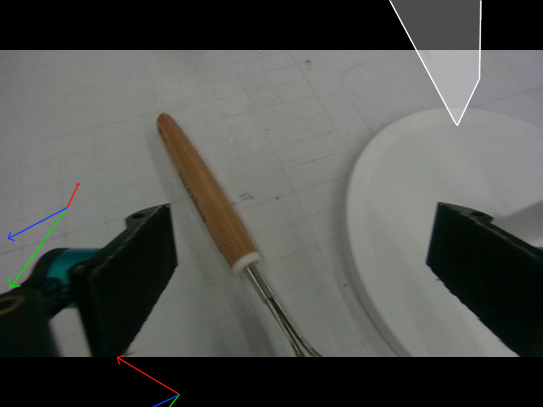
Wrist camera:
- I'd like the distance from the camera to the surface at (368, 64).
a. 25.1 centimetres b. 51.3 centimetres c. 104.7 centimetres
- a
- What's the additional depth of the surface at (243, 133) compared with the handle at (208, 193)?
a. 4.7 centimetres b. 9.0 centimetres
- a
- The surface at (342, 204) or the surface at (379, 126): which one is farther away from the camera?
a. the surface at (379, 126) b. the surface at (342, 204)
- a
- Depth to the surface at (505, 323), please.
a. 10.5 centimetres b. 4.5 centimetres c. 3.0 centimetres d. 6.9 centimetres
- d
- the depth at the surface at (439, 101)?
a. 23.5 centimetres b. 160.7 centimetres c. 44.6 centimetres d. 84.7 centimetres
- a
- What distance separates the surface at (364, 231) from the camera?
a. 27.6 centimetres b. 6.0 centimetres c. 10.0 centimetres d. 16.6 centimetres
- d
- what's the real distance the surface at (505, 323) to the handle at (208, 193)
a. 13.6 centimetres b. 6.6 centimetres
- a
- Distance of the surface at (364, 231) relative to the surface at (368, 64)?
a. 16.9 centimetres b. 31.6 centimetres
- a
